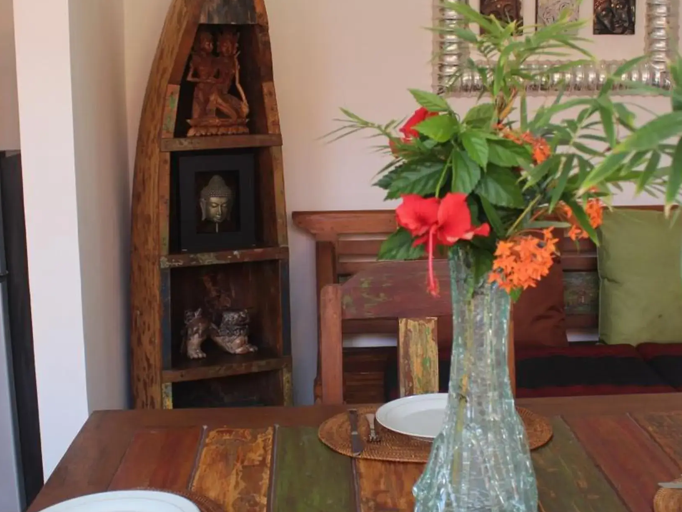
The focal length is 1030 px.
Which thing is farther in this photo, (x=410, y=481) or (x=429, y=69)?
(x=429, y=69)

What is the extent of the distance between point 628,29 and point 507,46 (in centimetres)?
248

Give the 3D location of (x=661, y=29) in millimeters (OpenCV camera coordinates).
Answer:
(1091, -771, 3491)

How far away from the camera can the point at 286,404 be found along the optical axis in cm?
331

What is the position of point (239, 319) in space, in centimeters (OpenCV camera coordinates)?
(-33, 21, 338)

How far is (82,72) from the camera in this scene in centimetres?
279

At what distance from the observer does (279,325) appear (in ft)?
10.8

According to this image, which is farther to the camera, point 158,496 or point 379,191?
point 379,191

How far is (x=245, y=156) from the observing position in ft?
10.8

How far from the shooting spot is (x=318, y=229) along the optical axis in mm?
3518

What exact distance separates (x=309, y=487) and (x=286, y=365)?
169 centimetres

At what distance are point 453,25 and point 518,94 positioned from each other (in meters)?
2.24

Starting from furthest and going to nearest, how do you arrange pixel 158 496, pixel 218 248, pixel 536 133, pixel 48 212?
pixel 218 248 > pixel 48 212 > pixel 158 496 > pixel 536 133

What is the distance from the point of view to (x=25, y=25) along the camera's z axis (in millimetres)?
2654

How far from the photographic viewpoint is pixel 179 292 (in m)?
3.48

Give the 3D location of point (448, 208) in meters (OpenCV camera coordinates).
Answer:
(0.12, -0.05, 1.15)

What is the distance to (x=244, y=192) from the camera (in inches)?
131

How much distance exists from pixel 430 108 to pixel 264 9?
77.2 inches

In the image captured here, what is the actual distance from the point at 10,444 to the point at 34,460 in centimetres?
13

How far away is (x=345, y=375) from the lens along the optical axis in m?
3.37

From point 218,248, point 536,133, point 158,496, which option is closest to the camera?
point 536,133

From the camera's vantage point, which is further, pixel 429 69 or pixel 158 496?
pixel 429 69

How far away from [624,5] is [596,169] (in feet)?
9.09
